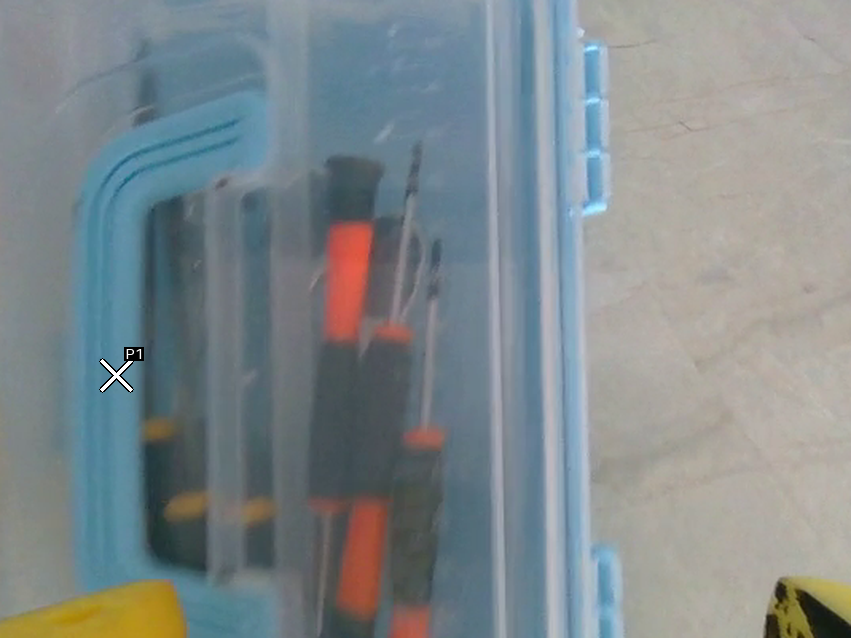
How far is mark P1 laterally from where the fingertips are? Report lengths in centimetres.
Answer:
8.4 to the left
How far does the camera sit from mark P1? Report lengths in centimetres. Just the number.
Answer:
14.8
